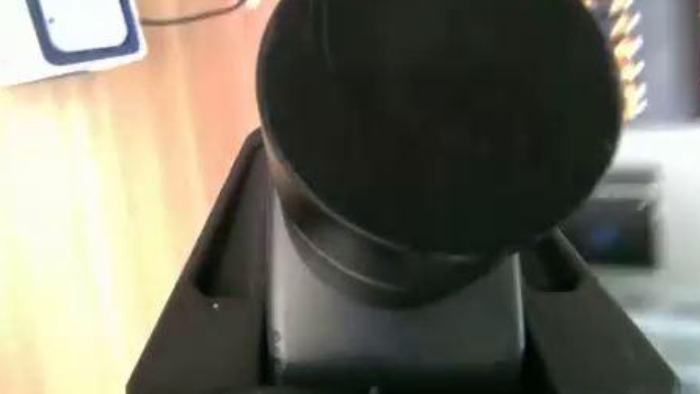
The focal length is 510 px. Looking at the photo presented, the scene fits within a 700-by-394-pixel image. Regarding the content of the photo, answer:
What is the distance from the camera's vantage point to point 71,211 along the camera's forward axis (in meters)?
0.46

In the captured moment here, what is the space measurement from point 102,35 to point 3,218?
6.94 inches

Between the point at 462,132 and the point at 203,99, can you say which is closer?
the point at 462,132

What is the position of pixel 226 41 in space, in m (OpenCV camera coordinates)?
(-0.155, -0.196, 0.627)

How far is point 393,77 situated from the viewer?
51 mm

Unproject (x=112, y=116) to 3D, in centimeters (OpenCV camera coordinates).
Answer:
(-23.8, -8.0, 49.5)

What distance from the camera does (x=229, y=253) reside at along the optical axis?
0.09 metres

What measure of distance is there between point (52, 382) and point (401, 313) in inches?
19.33

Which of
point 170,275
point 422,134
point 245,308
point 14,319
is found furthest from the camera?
point 170,275

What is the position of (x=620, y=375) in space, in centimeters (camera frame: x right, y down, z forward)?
(3.7, 2.5, 7.4)

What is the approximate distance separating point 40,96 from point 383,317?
1.542 feet

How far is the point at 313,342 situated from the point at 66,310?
0.47 m

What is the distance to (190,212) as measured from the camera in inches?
22.89

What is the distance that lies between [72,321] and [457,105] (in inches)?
20.02

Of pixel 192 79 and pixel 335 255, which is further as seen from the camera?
pixel 192 79

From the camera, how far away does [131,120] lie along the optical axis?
0.51 meters

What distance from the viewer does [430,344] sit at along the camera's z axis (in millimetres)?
73

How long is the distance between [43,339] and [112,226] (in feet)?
0.38

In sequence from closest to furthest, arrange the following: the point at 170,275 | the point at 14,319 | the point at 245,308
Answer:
1. the point at 245,308
2. the point at 14,319
3. the point at 170,275

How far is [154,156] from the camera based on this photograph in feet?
1.76

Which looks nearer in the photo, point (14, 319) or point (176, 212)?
point (14, 319)

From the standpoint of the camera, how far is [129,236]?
0.51 metres

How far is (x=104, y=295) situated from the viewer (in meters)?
0.49
